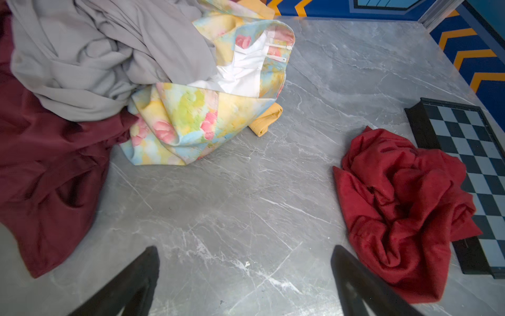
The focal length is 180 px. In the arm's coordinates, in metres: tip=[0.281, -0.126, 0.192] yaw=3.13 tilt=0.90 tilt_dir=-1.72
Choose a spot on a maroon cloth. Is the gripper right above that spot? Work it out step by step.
Maroon cloth: pixel (407, 208)
Where the gripper would land: (225, 246)
Gap right in the picture ~ 0.270 m
Gap up in the picture ~ 0.045 m
Picture right, in the arm's axes = (cos(yaw), sin(yaw)) = (cos(3.13), sin(3.13)) = (-1.000, 0.012)
Picture up, in the arm's axes = (-sin(yaw), cos(yaw)) = (-0.012, -1.000)
Move = gap right * picture right + gap up * picture up = 0.270 * (-1.000, 0.012) + 0.045 * (-0.012, -1.000) = (-0.271, -0.042) m
New position = tip + move = (0.281, -0.126) + (-0.271, -0.042) = (0.010, -0.168) m
Distance to move = sqrt((-0.271)**2 + (-0.042)**2) = 0.274 m
Lined up (within 0.02 m)? 0.274 >= 0.02, so no
